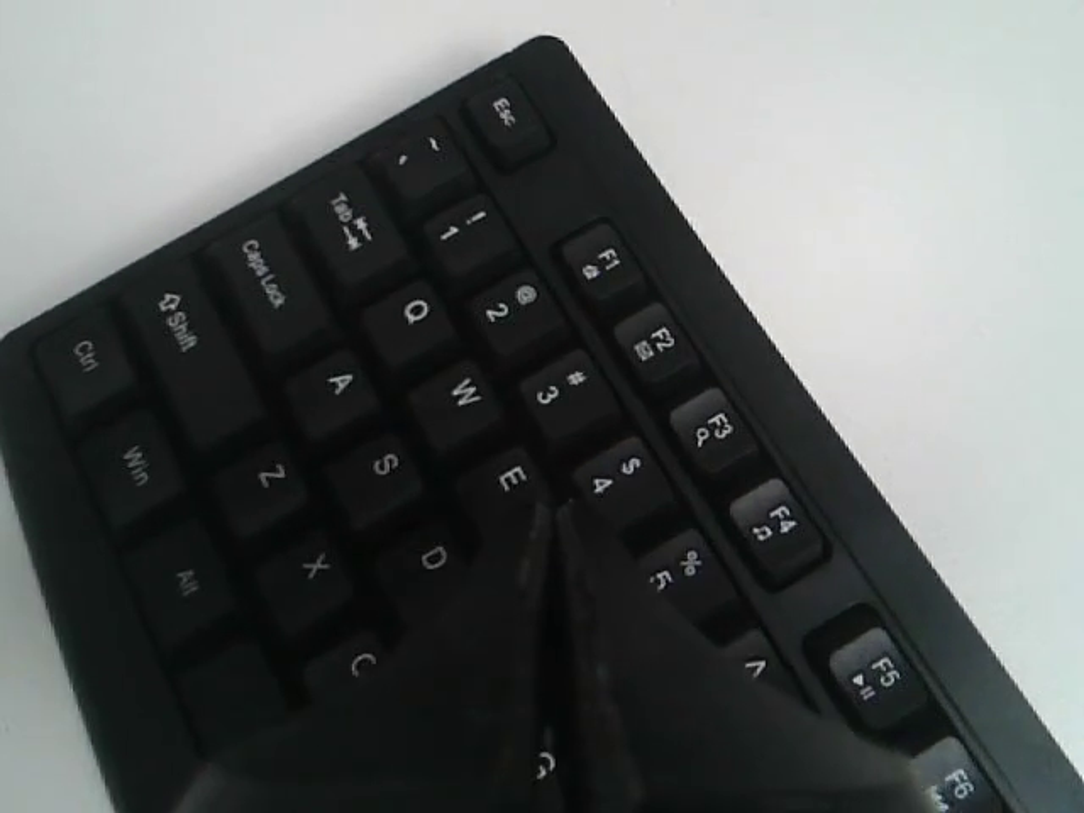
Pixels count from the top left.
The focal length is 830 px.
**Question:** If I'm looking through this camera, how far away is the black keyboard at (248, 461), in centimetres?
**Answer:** 15.4

